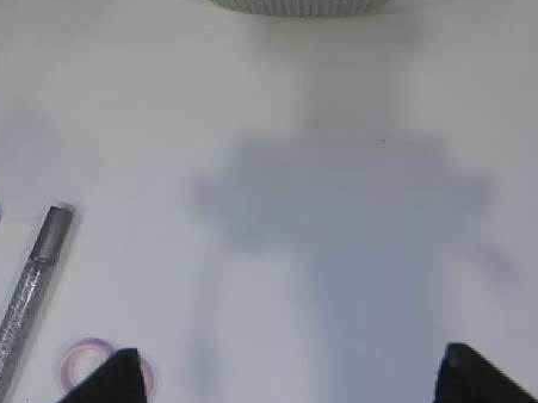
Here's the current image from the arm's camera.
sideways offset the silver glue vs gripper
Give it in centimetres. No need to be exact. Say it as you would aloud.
left fifteen centimetres

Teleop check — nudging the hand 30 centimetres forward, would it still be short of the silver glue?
no

